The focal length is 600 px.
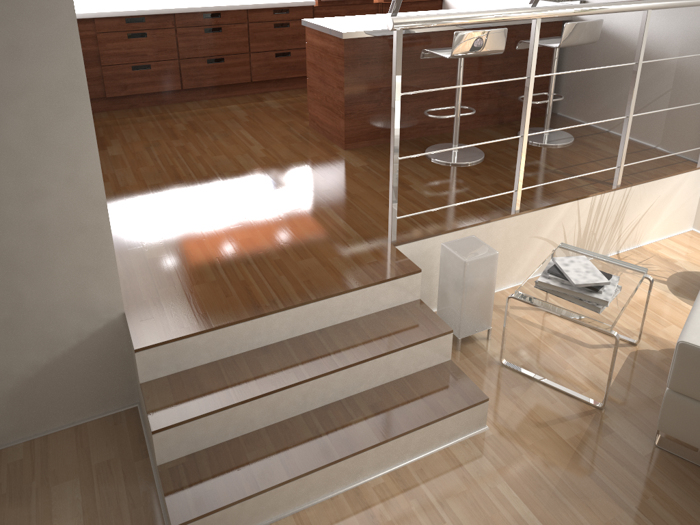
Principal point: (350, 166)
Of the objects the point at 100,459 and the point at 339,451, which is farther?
the point at 100,459

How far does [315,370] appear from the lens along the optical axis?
2233 mm

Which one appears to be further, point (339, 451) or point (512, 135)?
point (512, 135)

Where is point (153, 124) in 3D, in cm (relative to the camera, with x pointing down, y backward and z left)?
(-33, -460, 151)

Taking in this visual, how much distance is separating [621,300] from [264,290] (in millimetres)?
1483

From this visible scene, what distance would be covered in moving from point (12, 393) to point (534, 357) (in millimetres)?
2175

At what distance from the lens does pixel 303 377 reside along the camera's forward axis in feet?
7.23

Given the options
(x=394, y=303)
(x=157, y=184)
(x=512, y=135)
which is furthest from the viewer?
(x=512, y=135)

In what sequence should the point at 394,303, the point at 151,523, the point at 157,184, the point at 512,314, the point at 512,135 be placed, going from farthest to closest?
1. the point at 512,135
2. the point at 157,184
3. the point at 512,314
4. the point at 394,303
5. the point at 151,523

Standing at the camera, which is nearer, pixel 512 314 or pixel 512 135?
pixel 512 314

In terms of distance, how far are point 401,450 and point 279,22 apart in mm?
3968

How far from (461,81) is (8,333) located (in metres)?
2.76

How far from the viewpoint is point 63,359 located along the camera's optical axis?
2276mm

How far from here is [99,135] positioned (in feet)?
14.3

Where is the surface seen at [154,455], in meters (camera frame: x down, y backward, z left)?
(1.01, -2.09, 0.68)

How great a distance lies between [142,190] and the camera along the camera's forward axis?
11.2ft

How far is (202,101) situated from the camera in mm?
5211

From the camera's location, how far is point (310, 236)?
2.90 meters

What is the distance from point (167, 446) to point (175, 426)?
0.08 m

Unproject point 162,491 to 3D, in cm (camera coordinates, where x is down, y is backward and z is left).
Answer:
(108, -198, 62)

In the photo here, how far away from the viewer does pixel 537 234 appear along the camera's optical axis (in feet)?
10.7

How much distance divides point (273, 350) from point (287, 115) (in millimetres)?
2729

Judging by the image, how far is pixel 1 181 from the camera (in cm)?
197
